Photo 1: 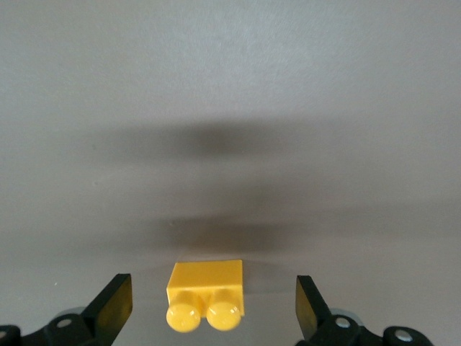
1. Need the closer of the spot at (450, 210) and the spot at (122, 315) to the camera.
Of the spot at (450, 210) and the spot at (122, 315), the shallower in depth is the spot at (122, 315).
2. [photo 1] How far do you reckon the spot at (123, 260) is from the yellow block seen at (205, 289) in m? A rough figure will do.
The estimated distance from the yellow block seen at (205, 289) to the spot at (123, 260) is 0.09 m.
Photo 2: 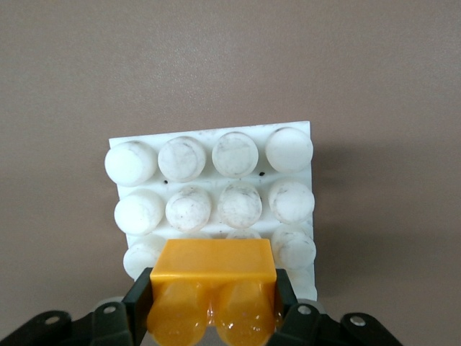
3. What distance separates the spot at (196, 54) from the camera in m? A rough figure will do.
The distance between the lens and the spot at (196, 54) is 0.17 m.
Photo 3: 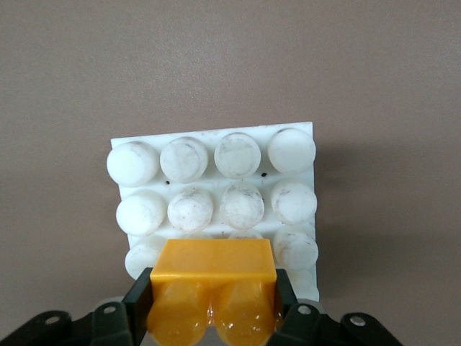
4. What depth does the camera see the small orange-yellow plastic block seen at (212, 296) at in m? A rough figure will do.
The z-distance from the camera to the small orange-yellow plastic block seen at (212, 296) is 0.13 m.
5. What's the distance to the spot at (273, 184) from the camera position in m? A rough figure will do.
The spot at (273, 184) has a depth from the camera of 0.18 m.
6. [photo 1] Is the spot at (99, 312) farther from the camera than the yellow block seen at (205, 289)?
no
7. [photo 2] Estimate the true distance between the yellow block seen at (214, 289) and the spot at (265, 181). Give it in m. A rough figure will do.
The vector from the yellow block seen at (214, 289) to the spot at (265, 181) has a length of 0.08 m.
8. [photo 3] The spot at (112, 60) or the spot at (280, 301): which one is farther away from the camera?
Comparing how far the spot at (112, 60) and the spot at (280, 301) are from the camera, the farther is the spot at (112, 60).
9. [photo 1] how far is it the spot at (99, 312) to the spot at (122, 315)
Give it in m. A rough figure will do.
In the real scene, the spot at (99, 312) and the spot at (122, 315) are separated by 0.03 m, point to point.
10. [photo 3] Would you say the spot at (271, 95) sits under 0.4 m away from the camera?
yes
